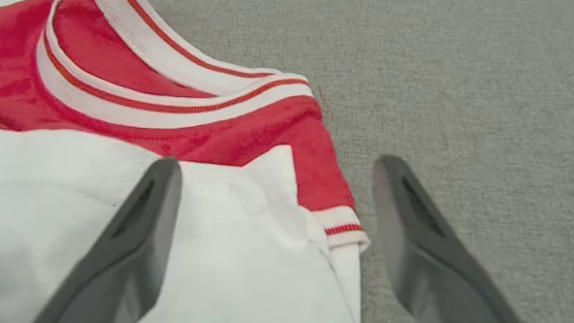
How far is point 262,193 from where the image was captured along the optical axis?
15.8 centimetres

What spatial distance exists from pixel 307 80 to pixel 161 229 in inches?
6.13

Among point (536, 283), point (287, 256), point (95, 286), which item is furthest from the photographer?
point (536, 283)

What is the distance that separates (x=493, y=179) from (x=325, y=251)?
0.084 metres

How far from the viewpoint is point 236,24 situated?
0.891 feet

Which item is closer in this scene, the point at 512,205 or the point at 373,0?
the point at 512,205

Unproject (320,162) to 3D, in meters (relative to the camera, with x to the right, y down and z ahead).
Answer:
(0.012, 0.000, 0.178)

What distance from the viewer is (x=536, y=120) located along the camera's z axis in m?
0.214

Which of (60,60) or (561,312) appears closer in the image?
(561,312)

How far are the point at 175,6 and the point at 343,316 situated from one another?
226 mm

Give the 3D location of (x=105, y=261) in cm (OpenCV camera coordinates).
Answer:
(-2.9, 1.6, 7.7)

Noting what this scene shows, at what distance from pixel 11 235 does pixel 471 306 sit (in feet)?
0.362

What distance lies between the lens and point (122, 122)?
0.644 feet

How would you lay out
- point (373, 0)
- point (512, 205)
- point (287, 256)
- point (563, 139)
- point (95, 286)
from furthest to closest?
point (373, 0), point (563, 139), point (512, 205), point (287, 256), point (95, 286)

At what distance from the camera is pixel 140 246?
8.1 cm

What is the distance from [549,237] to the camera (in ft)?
0.569

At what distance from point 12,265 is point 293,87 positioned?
5.00 inches

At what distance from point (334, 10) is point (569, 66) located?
0.129m

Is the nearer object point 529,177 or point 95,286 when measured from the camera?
point 95,286

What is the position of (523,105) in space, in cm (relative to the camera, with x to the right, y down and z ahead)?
(10.8, -2.6, 22.0)

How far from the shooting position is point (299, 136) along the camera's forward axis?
0.618 ft

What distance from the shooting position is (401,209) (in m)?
0.090

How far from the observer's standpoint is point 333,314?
0.133 metres
